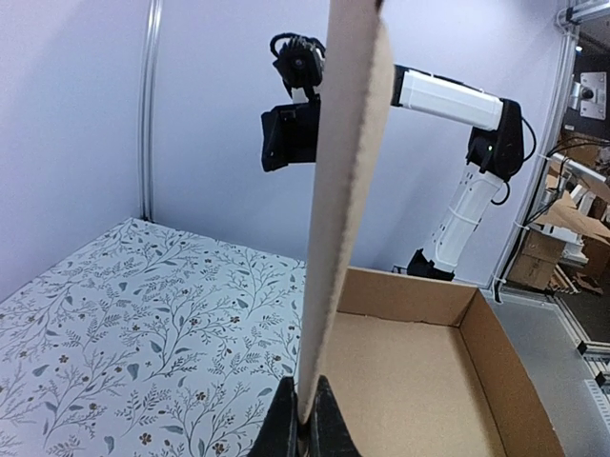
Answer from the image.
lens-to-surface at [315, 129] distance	359 millimetres
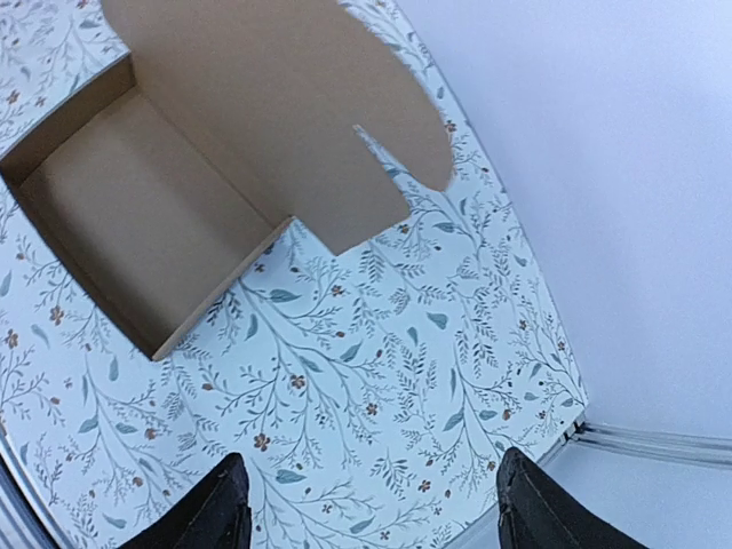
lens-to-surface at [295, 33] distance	154 millimetres
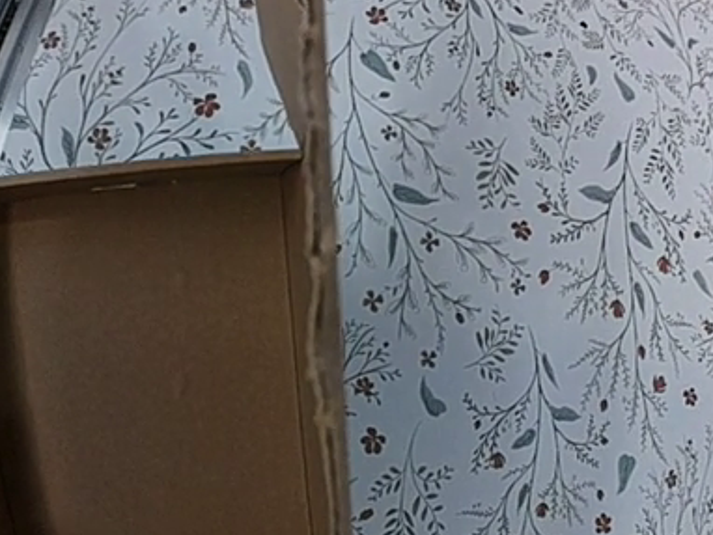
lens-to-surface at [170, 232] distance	337 millimetres
